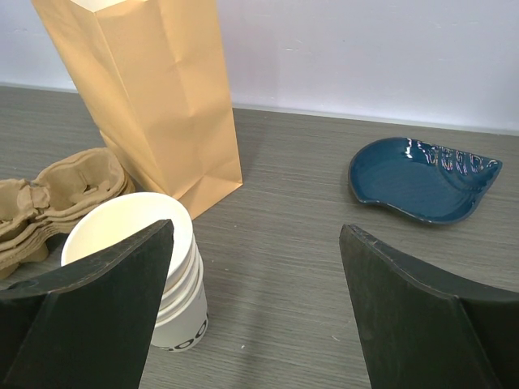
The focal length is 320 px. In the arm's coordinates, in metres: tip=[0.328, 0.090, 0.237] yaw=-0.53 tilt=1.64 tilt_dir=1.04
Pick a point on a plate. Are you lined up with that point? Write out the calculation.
Plate: at (436, 184)
Going straight down, the gripper lands at: (270, 369)
Offset right in the picture ~ 0.237 m
Offset up in the picture ~ 0.228 m
Picture right, in the arm's axes = (cos(yaw), sin(yaw)) = (cos(-0.53), sin(-0.53)) = (0.863, -0.506)
Picture up, in the arm's axes = (-sin(yaw), cos(yaw)) = (0.506, 0.863)
Move = offset right * picture right + offset up * picture up = 0.237 * (0.863, -0.506) + 0.228 * (0.506, 0.863) = (0.320, 0.077) m
New position = tip + move = (0.328, 0.090) + (0.320, 0.077) = (0.648, 0.167) m
Distance to move = sqrt(0.320**2 + 0.077**2) = 0.329 m
Lined up (within 0.02 m)? 0.329 >= 0.02, so no
